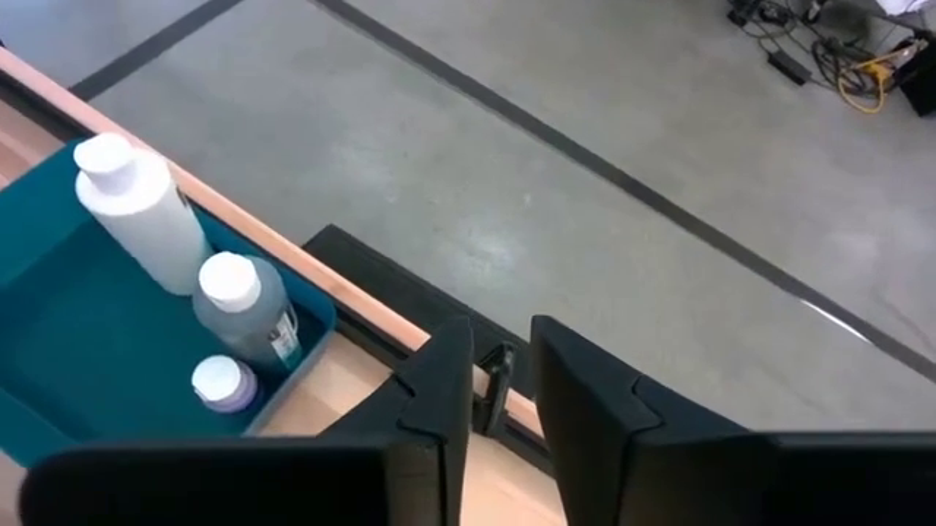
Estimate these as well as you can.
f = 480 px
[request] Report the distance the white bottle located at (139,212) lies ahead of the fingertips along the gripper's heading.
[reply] 7.1 in ahead.
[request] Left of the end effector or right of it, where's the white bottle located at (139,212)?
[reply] Easy: left.
